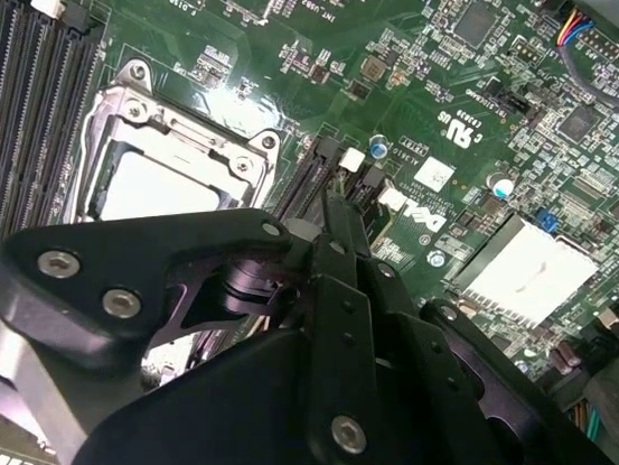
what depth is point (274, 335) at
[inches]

3.4

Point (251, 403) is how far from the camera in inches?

2.7

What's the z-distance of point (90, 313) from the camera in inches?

2.7

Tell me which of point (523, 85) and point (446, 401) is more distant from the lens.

point (523, 85)

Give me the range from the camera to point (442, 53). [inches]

6.4

